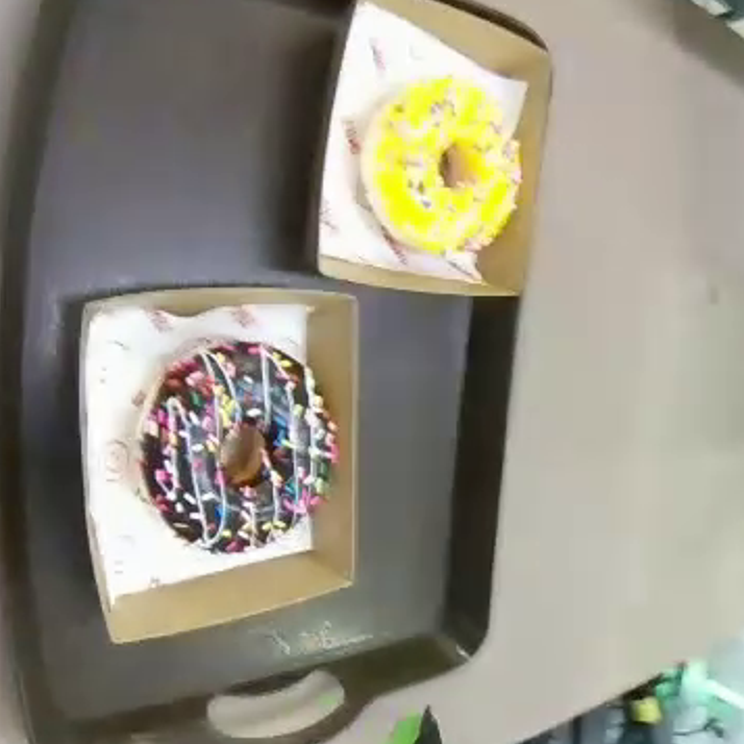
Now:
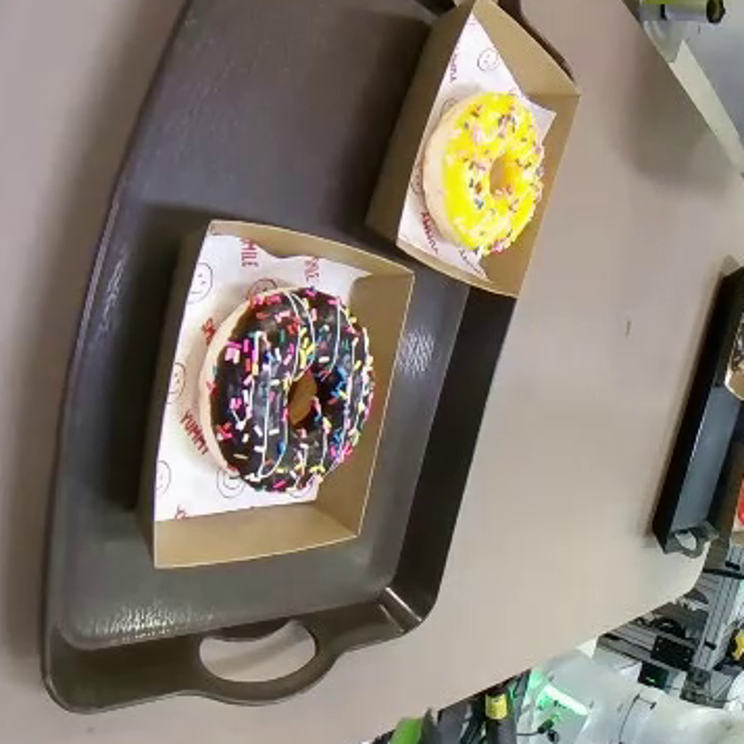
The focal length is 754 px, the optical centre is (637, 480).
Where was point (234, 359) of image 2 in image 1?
[152, 431]
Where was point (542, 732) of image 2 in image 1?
[707, 729]
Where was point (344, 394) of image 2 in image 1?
[289, 443]
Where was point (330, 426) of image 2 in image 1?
[280, 478]
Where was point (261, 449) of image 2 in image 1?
[198, 515]
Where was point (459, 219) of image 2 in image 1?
[409, 226]
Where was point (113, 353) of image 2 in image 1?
[51, 444]
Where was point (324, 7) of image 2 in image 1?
[196, 51]
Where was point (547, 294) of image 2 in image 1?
[584, 280]
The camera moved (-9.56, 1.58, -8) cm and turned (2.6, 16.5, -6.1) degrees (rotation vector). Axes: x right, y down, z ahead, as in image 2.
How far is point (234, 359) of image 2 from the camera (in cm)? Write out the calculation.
Match in image 1: (152, 431)
Lens distortion: too large to triangulate
Estimated depth ≈ 27.7 cm
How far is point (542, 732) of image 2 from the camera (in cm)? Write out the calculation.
Match in image 1: (707, 729)
Lens distortion: too large to triangulate
Estimated depth ≈ 114.7 cm
